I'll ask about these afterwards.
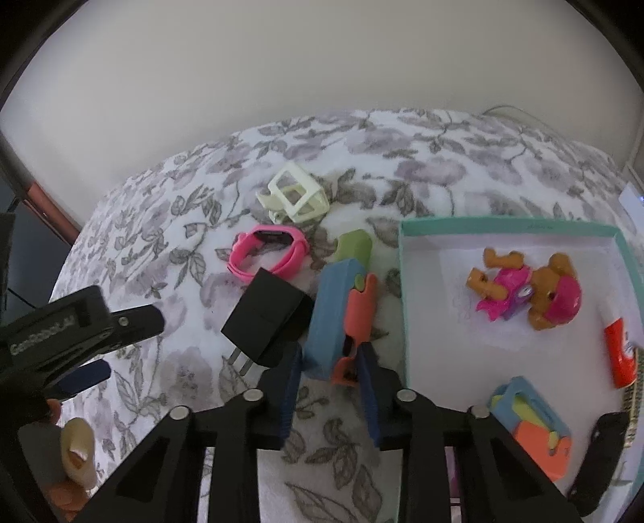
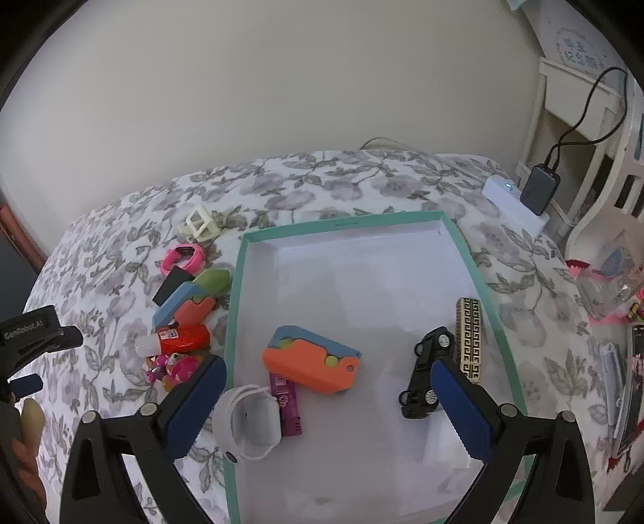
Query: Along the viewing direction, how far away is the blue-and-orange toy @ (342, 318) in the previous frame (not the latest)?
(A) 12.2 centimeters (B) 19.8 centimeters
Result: (A) 12.2 centimeters
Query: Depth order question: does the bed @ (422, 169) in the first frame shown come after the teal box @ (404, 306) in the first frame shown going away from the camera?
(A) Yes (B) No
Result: (A) Yes
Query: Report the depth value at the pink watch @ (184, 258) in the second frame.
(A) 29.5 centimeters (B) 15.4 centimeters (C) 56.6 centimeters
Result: (A) 29.5 centimeters
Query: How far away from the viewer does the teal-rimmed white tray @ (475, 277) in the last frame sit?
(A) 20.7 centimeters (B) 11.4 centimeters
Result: (A) 20.7 centimeters
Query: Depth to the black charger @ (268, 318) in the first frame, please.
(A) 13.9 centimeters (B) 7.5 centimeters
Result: (A) 13.9 centimeters
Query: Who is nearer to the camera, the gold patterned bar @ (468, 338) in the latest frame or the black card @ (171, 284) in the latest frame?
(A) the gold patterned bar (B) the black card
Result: (A) the gold patterned bar
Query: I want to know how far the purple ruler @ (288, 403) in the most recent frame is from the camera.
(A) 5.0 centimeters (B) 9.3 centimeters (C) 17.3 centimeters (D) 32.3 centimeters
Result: (C) 17.3 centimeters
